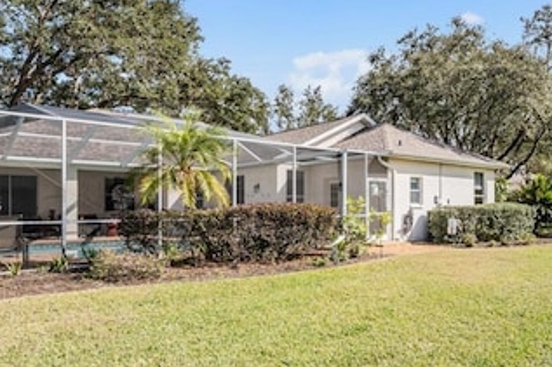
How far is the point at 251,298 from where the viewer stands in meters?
7.93

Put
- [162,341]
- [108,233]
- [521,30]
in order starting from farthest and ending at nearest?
[521,30]
[108,233]
[162,341]

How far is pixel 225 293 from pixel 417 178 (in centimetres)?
1169

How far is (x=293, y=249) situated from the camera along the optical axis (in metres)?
12.0

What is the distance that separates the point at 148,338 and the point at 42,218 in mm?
15918

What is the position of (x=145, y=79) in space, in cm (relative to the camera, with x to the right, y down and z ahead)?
(-597, -486, 2692)

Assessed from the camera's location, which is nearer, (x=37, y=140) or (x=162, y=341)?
(x=162, y=341)

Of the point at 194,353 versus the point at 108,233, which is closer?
the point at 194,353

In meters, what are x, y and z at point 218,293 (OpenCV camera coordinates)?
(-0.87, 1.77, 8.35)

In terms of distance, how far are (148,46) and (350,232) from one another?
16361mm

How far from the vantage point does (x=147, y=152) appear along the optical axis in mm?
13865

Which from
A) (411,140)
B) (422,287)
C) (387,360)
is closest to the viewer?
(387,360)

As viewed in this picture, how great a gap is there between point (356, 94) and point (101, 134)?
17.6m

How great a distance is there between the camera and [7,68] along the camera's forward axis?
27.1 meters

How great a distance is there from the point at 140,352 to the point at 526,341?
4.14m

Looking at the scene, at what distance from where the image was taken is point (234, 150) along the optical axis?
13970mm

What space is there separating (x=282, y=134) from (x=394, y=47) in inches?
361

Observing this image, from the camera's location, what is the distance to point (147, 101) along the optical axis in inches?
1086

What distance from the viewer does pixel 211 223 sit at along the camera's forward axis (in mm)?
11187

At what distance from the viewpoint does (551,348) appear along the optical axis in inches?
192

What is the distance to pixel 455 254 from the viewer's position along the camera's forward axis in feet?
42.5

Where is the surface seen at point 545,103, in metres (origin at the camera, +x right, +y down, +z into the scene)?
(11.95, -3.61, 21.51)

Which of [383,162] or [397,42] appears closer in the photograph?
[383,162]
